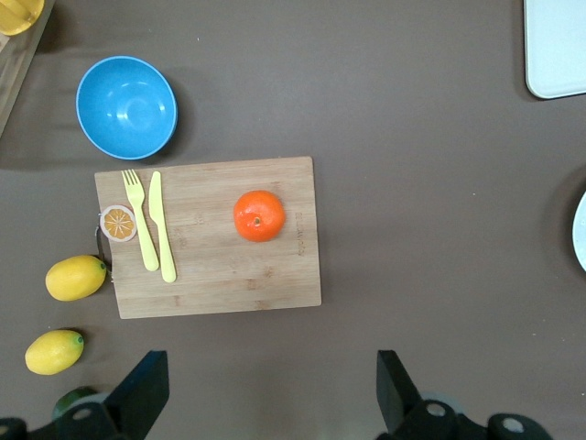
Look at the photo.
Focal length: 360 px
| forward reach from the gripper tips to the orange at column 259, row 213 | 33.5 centimetres. |
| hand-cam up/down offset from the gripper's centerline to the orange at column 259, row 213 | Up by 4.8 centimetres. |
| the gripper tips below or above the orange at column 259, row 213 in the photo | Below. |
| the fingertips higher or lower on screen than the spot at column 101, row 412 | Higher. |
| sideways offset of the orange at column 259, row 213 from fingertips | Left by 4.1 centimetres. |
